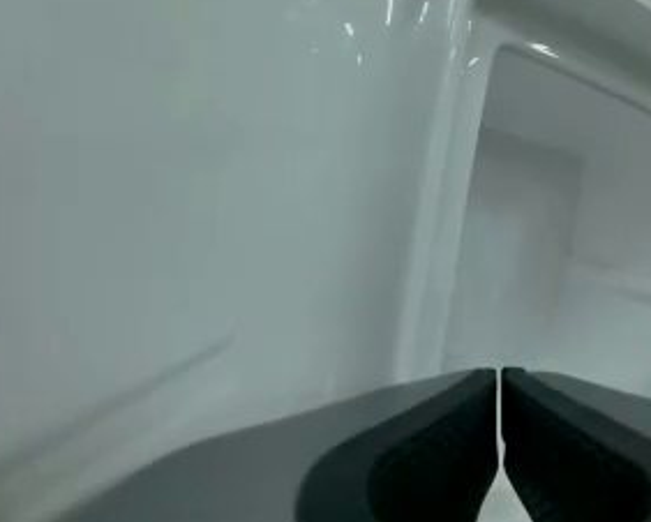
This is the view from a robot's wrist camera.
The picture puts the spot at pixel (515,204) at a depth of 32 cm.
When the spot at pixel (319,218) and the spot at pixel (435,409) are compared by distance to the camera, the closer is the spot at pixel (435,409).
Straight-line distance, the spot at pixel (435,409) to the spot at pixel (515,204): 31 cm.
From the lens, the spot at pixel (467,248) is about 33 cm away.
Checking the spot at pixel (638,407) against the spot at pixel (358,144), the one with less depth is the spot at pixel (638,407).
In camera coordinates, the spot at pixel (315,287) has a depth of 12 cm.
